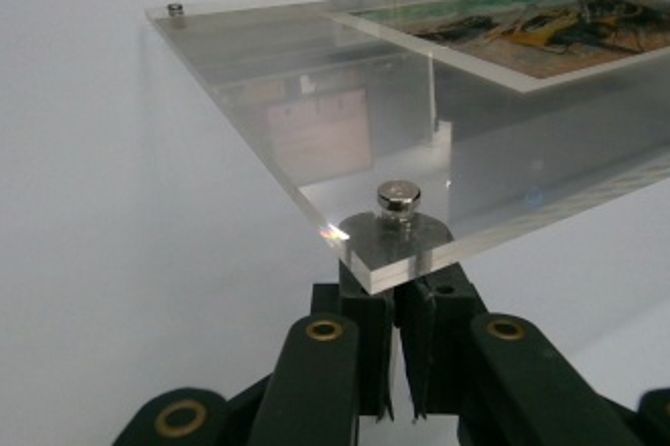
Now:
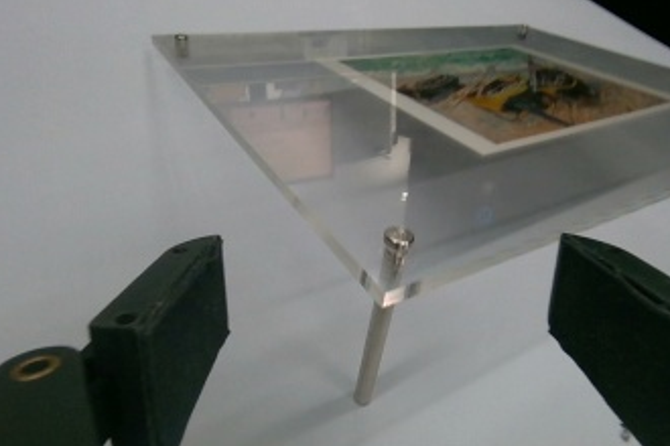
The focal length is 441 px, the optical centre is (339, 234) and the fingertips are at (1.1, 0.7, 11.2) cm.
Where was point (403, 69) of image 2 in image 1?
[424, 15]
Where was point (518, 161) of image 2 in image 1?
[574, 100]
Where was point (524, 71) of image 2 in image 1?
[574, 5]
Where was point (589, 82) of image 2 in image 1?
[659, 7]
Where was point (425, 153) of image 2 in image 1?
[447, 95]
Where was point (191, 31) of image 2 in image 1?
[188, 2]
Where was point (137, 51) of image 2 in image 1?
[130, 30]
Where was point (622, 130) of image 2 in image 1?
out of view
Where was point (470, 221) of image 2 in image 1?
[516, 186]
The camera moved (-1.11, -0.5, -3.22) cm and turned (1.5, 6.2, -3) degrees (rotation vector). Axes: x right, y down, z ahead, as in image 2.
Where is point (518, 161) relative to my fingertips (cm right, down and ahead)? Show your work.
In image 1: (574, 100)
Lens distortion: small
Without the rotation = (574, 100) rotated by (-1.5, -6.2, 3) degrees = (520, 129)
Parallax in y = 129 - 161 = -32 px
Pixels from centre = 129 - 234 = -105 px
Depth = (focal length · move down - pixels from centre · move ahead) / parallax = (441 · (-0.5) - (-105) · (-3.22)) / (-32) = (-220.5 - 338.1) / (-32) = -558.6 / (-32) = 17.5 cm
Right of the camera = (x - centre x) · depth / focal length = (518 - 339) · 17.5 / 441 = 7.1 cm
Down from the camera = (y - centre y) · depth / focal length = (161 - 234) · 17.5 / 441 = -2.9 cm
From the fingertips = (right, down, depth) - fingertips = (7.1, -2.9, 17.5) - (1.1, 0.7, 11.2) = (6.0, -3.6, 6.3) cm
Between the fingers? no
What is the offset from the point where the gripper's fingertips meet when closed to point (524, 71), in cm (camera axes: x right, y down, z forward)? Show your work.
In image 1: (574, 5)
Lens distortion: small
Without the rotation = (574, 5) rotated by (-1.5, -6.2, 3) degrees = (524, 41)
Parallax in y = 41 - 71 = -30 px
Pixels from centre = 41 - 234 = -193 px
Depth = (focal length · move down - pixels from centre · move ahead) / parallax = (441 · (-0.5) - (-193) · (-3.22)) / (-30) = (-220.5 - 621.46) / (-30) = -841.96 / (-30) = 28.1 cm
Right of the camera ≈ 11.9 cm
Down from the camera ≈ -10.4 cm
From the fingertips = (right, down, depth) - fingertips = (11.9, -10.4, 28.1) - (1.1, 0.7, 11.2) = (10.8, -11.1, 16.9) cm
Between the fingers? no
